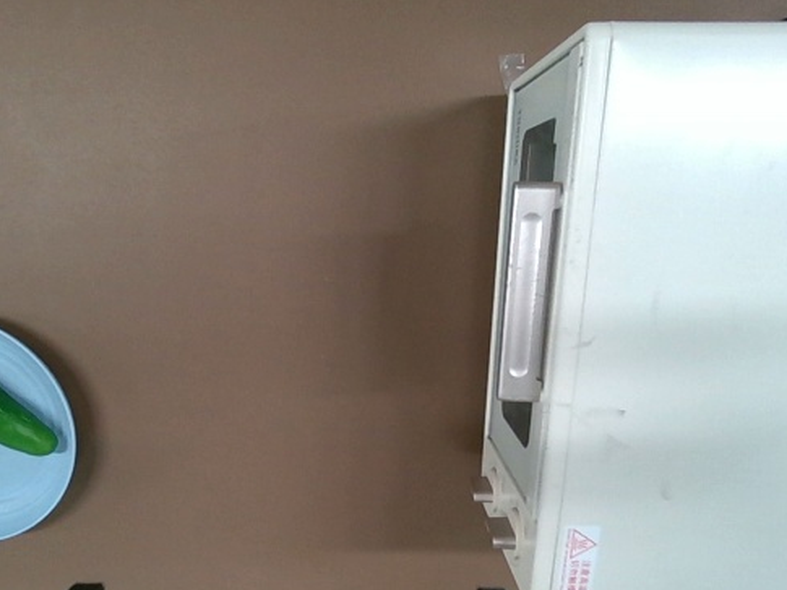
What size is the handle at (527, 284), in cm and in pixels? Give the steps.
Real span: about 13.1 cm
Endpoints: (515, 399), (538, 183)
Apparent span = sqrt((538 - 515)^2 + (399 - 183)^2) = 217 px
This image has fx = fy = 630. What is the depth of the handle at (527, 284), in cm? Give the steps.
Distance from the camera = focal length * real span / apparent span = 630 * 13.1 / 217 = 38.0 cm
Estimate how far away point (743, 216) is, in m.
0.345
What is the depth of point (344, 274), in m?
0.564
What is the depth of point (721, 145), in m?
0.336
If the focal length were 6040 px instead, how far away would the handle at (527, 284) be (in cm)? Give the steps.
Distance from the camera = focal length * real span / apparent span = 6040 * 13.1 / 217 = 364.6 cm
